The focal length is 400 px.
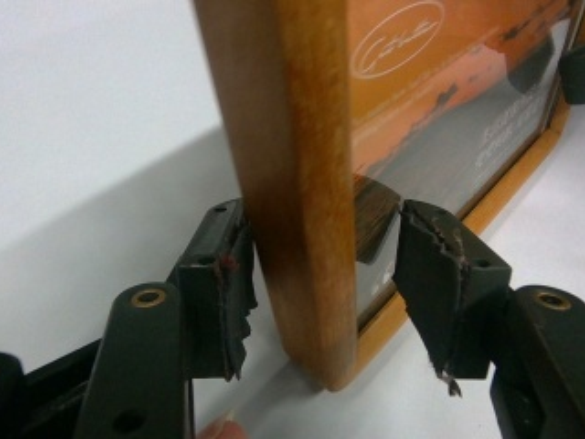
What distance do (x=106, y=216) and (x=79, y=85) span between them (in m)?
0.072

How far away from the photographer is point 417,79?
0.280 ft

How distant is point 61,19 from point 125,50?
0.128 ft

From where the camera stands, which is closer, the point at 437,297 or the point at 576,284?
the point at 437,297

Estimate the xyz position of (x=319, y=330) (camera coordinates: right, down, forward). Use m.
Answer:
(0.006, 0.024, 0.085)

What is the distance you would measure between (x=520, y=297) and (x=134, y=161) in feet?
0.466

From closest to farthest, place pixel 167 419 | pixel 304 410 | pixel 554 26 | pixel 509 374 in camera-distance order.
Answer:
pixel 167 419
pixel 509 374
pixel 304 410
pixel 554 26

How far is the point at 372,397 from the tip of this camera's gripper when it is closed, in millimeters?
54

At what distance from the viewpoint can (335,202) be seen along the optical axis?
0.064 meters

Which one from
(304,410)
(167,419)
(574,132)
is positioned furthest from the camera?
(574,132)

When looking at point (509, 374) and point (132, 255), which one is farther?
point (132, 255)

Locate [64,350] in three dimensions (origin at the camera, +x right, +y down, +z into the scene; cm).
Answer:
(-6.9, 4.0, 11.8)

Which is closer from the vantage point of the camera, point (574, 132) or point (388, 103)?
point (388, 103)

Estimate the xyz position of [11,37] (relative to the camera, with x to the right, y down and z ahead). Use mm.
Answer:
(-132, -86, 183)

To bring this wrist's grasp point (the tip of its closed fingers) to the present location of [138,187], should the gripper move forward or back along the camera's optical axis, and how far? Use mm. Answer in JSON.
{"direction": "forward", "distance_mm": 40}

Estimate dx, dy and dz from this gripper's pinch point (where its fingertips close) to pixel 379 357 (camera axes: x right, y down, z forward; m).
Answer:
(0.020, 0.039, 0.018)

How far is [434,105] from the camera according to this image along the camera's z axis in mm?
94

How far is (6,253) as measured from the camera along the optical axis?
131 millimetres

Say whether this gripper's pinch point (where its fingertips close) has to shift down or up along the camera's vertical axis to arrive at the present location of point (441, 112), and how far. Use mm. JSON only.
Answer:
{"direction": "up", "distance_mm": 33}

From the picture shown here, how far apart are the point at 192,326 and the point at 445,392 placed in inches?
3.77

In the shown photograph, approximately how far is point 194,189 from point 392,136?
94 millimetres

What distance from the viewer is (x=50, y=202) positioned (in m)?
0.143

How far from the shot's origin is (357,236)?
90mm

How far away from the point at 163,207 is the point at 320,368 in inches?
3.41

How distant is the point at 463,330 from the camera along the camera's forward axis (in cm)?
7.2

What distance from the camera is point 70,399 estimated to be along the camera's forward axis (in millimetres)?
60

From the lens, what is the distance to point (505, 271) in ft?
0.229
